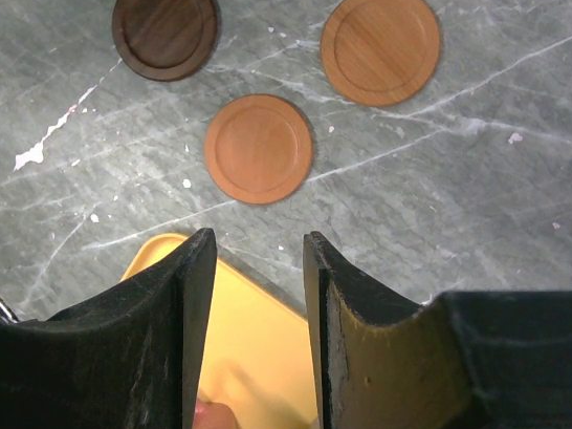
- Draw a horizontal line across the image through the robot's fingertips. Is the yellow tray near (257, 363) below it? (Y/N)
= Y.
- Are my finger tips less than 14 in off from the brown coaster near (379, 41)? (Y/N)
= Y.
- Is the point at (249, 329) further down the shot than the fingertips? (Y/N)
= Y.
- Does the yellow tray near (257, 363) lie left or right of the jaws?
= left
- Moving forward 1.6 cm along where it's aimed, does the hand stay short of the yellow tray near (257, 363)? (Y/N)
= Y.
